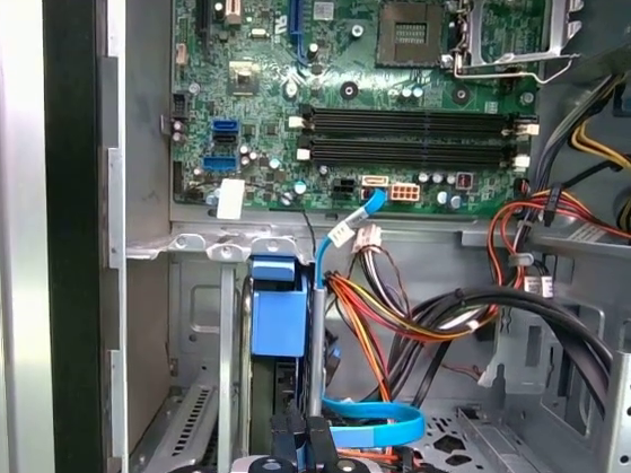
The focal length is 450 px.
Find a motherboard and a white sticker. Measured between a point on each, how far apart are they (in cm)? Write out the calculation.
Motherboard: at (318, 94), depth ≈ 30.3 cm
White sticker: at (233, 187), depth ≈ 25.6 cm
Gap in the image plane ≈ 9.0 cm
Depth gap = 30.3 − 25.6 = 4.7 cm
Straight-line distance = √(gap in the image plane² + depth gap²) = √(9.0² + 4.7²) = 10.2 cm
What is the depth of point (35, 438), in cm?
36.2
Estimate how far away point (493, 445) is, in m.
0.30
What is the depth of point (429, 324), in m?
0.28
